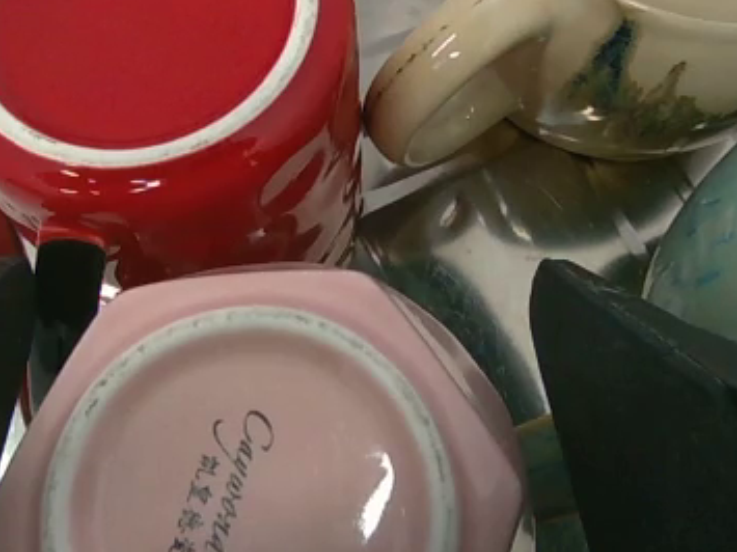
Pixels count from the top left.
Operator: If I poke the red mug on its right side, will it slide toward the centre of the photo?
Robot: no
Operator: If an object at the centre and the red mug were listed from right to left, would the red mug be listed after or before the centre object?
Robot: after
